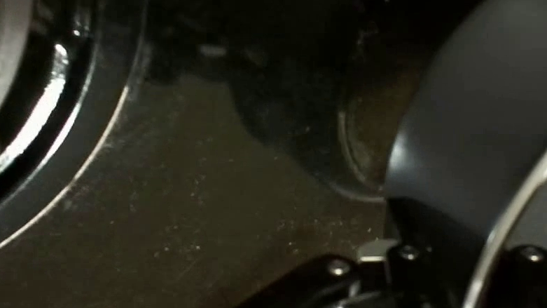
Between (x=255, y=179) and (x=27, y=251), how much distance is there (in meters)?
0.09

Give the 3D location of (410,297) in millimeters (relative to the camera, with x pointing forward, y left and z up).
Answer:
(98, -27, -28)

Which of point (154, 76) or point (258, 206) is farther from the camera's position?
point (258, 206)

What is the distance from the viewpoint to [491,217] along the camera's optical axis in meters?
0.12

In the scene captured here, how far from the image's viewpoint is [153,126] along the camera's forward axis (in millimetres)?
191

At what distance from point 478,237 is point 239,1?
0.370 feet

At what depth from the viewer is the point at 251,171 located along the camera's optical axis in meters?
0.21

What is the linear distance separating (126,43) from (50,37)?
0.02 metres

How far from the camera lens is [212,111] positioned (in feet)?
0.65

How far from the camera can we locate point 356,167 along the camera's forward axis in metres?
0.23

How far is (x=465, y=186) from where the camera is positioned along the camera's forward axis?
123 mm

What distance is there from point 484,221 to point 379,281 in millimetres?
29

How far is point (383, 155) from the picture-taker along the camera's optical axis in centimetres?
23.7

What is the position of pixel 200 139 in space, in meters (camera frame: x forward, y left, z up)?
(0.200, 0.027, 0.005)

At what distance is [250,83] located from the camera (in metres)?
0.20

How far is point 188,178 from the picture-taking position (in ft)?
0.68

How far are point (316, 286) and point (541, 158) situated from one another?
0.185ft

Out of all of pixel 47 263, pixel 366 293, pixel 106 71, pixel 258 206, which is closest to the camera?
pixel 366 293

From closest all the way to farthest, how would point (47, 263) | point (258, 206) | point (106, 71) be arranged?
point (106, 71)
point (47, 263)
point (258, 206)

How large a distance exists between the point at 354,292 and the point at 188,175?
105 mm

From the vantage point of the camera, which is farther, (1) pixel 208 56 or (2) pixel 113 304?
(2) pixel 113 304

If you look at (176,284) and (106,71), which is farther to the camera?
(176,284)

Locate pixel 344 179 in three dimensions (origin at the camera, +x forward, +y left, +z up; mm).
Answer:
(235, -33, -12)
